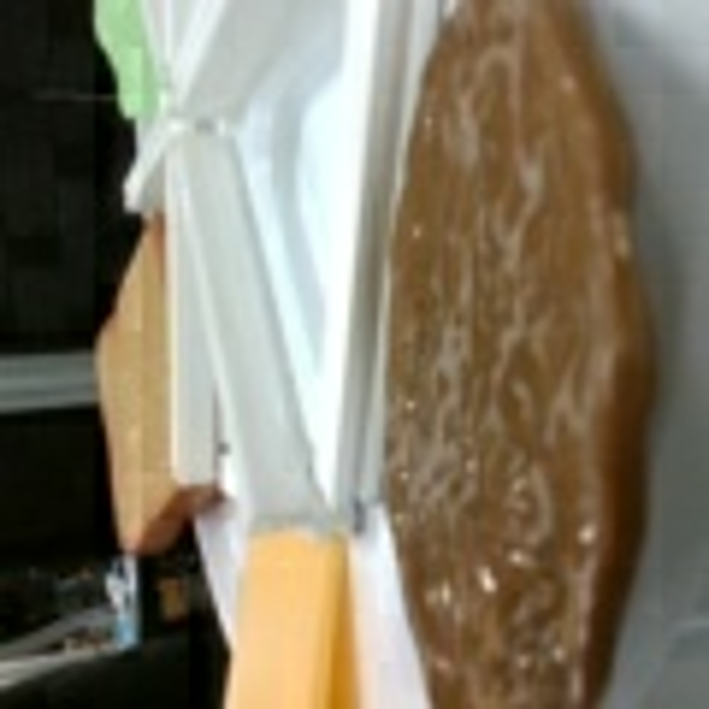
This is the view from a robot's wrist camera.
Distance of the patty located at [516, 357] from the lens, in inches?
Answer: It's roughly 2.8 inches from the lens.
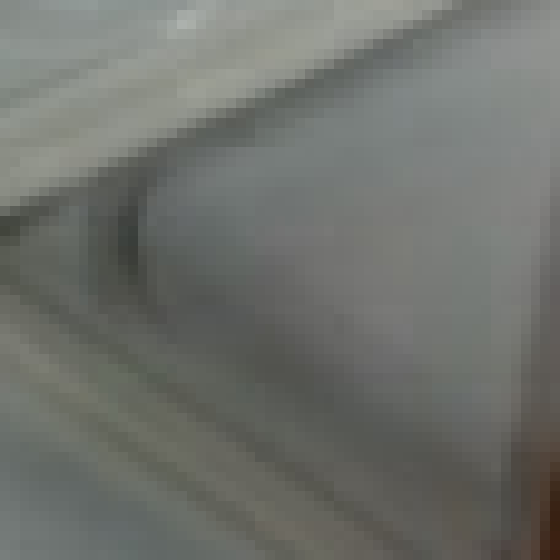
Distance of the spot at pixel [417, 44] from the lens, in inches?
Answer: It's roughly 6.1 inches from the lens.
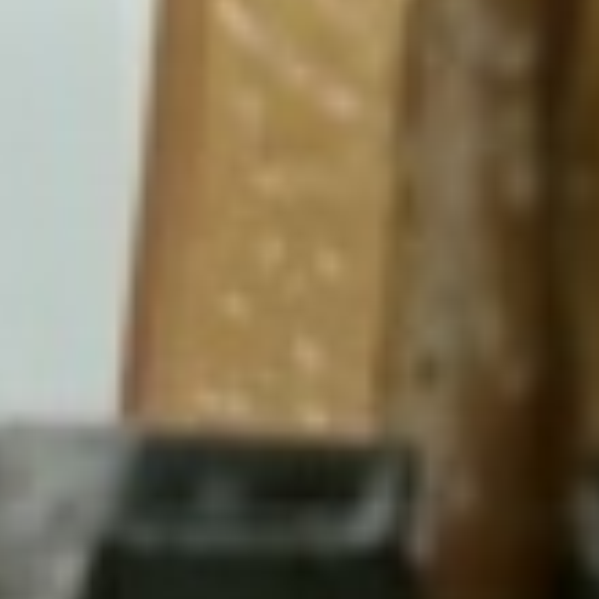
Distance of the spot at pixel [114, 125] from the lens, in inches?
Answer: It's roughly 6.6 inches from the lens.
